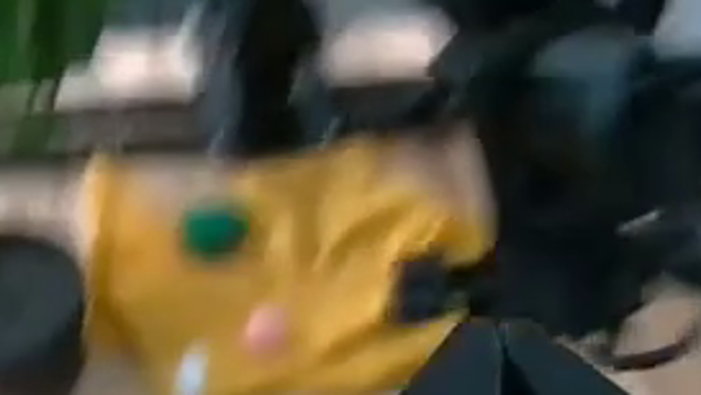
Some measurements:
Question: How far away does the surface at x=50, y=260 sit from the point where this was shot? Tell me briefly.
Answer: From the lens, the surface at x=50, y=260 is about 62.5 cm away.

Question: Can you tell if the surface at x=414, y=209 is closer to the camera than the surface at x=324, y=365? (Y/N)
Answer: N

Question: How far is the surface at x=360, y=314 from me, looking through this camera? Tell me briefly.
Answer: The estimated depth of the surface at x=360, y=314 from the camera is 67.3 cm.

